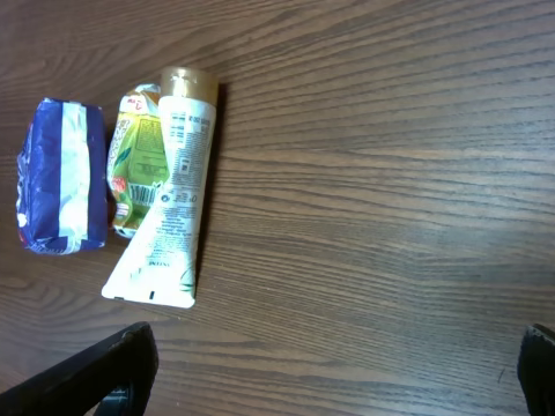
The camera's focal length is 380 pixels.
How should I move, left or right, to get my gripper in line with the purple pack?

left

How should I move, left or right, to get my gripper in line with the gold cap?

left

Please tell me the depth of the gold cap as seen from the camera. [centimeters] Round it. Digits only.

31

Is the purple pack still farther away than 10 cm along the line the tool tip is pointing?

Yep

